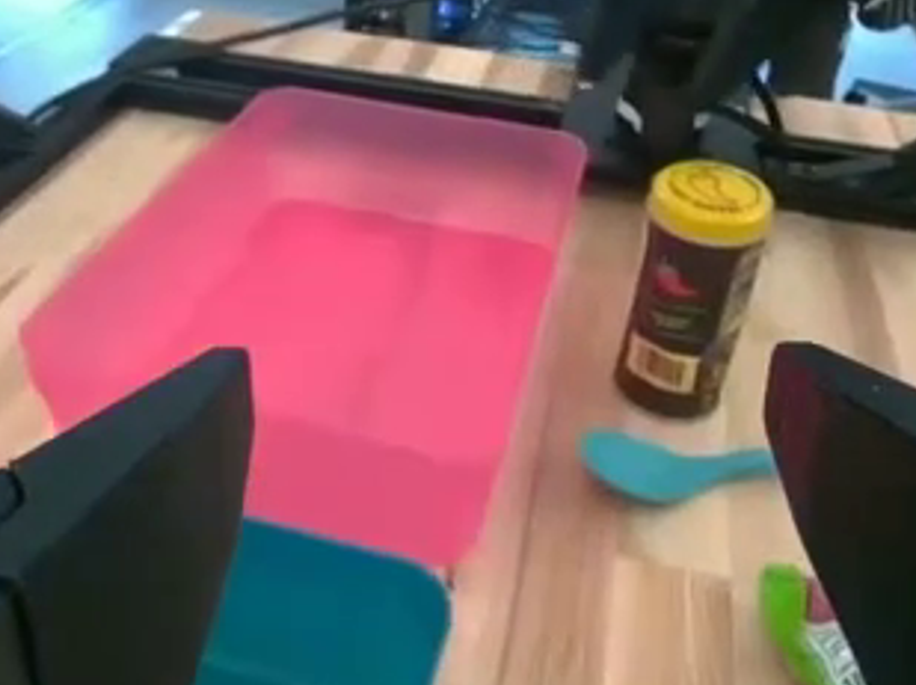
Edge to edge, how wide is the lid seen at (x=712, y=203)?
A gripper closing on the lid seen at (x=712, y=203) needs an opening of about 50 mm.
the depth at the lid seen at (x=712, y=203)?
From the viewpoint of this photo, the lid seen at (x=712, y=203) is 387 mm away.
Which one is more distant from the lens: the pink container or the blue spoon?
Seen from the camera, of the pink container and the blue spoon the further one is the pink container.
